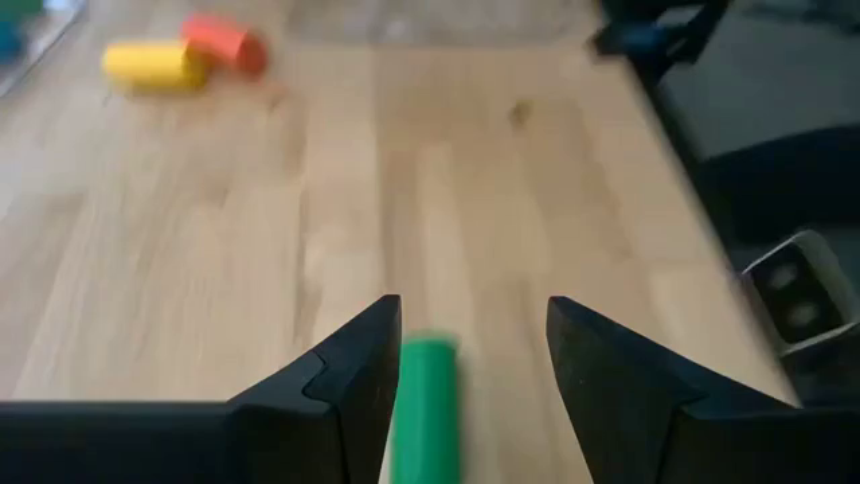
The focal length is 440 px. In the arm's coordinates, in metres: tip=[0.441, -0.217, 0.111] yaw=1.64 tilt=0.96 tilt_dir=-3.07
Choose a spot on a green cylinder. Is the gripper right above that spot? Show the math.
Green cylinder: pixel (427, 409)
Where the gripper would land: (459, 414)
Error right in the image: about -0.013 m
Error up in the image: about 0.000 m
Image right, in the arm's axes = (cos(yaw), sin(yaw)) = (cos(1.64), sin(1.64)) = (-0.069, 0.998)
Image up, in the arm's axes = (-sin(yaw), cos(yaw)) = (-0.998, -0.069)
Move = error right * image right + error up * image up = -0.013 * (-0.069, 0.998) + 0.000 * (-0.998, -0.069) = (0.001, -0.013) m
Target = tip + move = (0.441, -0.217) + (0.001, -0.013) = (0.442, -0.230) m
Length of the move = sqrt(0.001^2 + (-0.013)^2) = 0.013 m
Lined up (within 0.02 m)? 0.013 < 0.02, so yes
